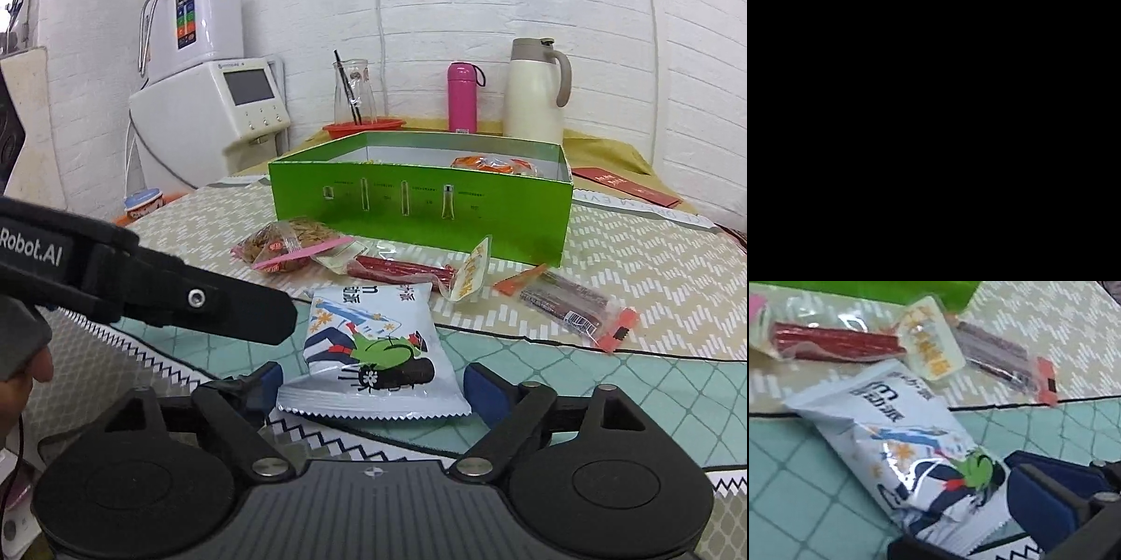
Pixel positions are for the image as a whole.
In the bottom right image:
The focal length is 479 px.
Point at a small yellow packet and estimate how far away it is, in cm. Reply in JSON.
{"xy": [930, 341], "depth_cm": 27.9}
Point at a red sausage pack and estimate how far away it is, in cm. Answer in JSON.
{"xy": [831, 338], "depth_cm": 25.7}
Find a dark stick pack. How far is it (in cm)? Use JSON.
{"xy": [1004, 360], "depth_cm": 31.1}
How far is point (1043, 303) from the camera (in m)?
0.434
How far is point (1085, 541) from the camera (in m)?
0.076
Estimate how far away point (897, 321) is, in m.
0.294
